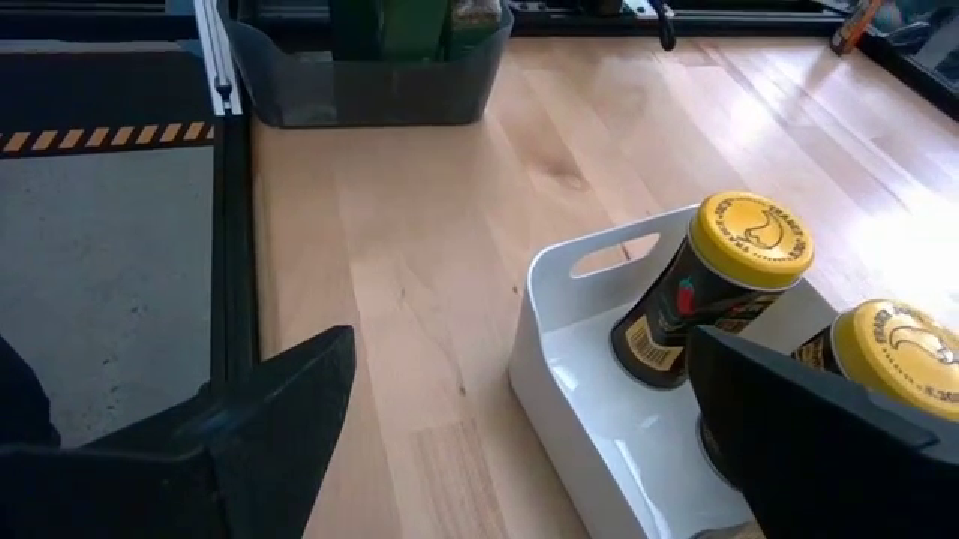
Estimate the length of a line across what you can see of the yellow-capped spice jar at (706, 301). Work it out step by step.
Actual size ~ 11.0 cm
Endpoints: (649, 383), (776, 203)
Size in pixels = sqrt((776 - 649)**2 + (383 - 203)**2) = 220 px
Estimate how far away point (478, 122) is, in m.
0.404
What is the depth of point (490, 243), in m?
0.325
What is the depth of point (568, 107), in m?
0.437
